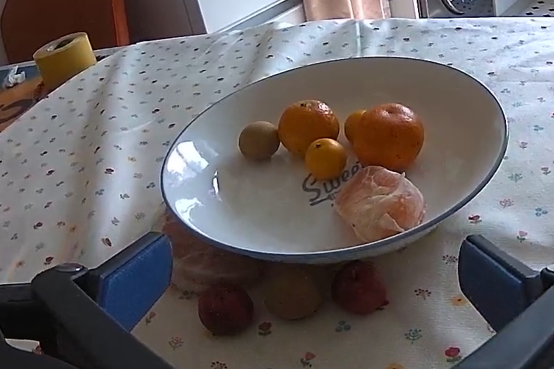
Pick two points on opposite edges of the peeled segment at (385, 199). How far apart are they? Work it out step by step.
Physical size ≈ 3.8 cm
Edges: (346, 226), (411, 183)
Size in the image = √((411 − 346)² + (226 − 183)²) = 78 px
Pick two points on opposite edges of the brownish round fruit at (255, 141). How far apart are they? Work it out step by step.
Physical size ≈ 2.9 cm
Edges: (237, 141), (280, 141)
Size in the image = 280 − 237 = 43 px
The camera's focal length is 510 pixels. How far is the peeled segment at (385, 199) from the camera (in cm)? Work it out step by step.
Distance from the camera = focal length × physical size ÷ size in the image = 510 × 3.8 ÷ 78 = 24.8 cm
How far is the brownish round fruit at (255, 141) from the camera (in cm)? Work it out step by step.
Distance from the camera = focal length × physical size ÷ size in the image = 510 × 2.9 ÷ 43 = 34.4 cm
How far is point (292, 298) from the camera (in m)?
0.225
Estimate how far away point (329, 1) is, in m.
1.362
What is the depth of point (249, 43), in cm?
59.3
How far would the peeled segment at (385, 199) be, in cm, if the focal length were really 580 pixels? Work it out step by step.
Distance from the camera = focal length × physical size ÷ size in the image = 580 × 3.8 ÷ 78 = 28.3 cm
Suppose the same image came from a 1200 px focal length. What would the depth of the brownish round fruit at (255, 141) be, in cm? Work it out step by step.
Distance from the camera = focal length × physical size ÷ size in the image = 1200 × 2.9 ÷ 43 = 80.9 cm
